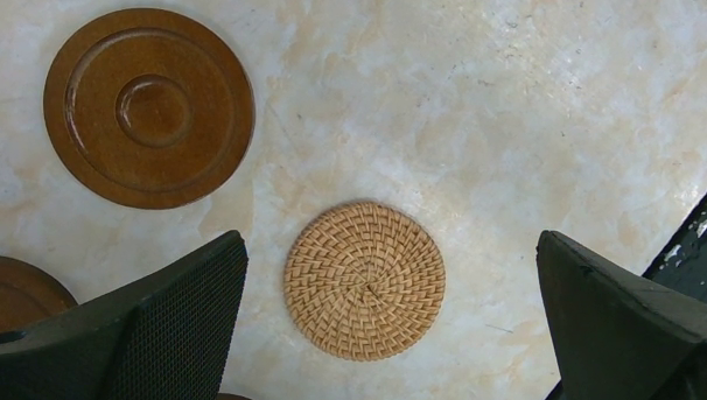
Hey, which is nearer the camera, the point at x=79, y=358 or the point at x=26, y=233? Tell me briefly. the point at x=79, y=358
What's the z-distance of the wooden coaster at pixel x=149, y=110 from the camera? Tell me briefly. That's 28.7 cm.
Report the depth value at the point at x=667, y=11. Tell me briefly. The camera is 30.3 cm from the point at x=667, y=11.
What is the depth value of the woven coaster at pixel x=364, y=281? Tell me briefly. It's roughly 31.1 cm from the lens.
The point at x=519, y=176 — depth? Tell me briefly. Depth: 31.3 cm.
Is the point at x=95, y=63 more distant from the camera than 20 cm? Yes
